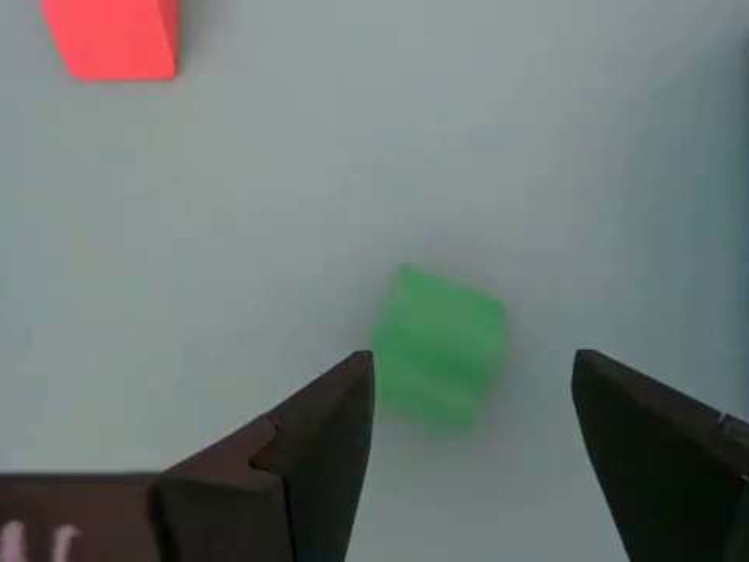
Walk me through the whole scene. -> Two dark gripper fingers reach in from the bottom, with a slightly blurry green block between and just beyond their tips. A red block is cut off by the top edge at the upper left, and a dark brown object with pale pinkish marks sits at the lower left. The surface is plain grey, with a darker area along the right side.
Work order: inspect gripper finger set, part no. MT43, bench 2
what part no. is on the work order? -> The part number is MT43.
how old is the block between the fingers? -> Can't tell from a photo.
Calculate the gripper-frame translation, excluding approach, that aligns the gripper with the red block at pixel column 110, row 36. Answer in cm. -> 9.7 left; 7.1 up
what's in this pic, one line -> A wrist-camera view of a gripper over a grey surface, with a green block near its fingers and a red block at the upper left.
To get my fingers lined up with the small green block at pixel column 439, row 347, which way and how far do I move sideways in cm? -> 0.7 left
